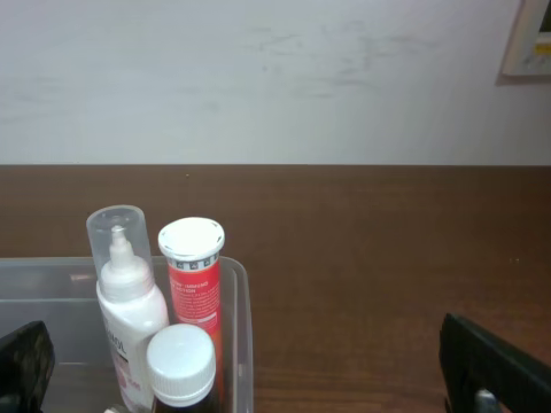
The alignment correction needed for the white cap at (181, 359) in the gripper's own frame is 0.8 in to the left and 2.2 in down.
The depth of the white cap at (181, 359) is 6.3 in.
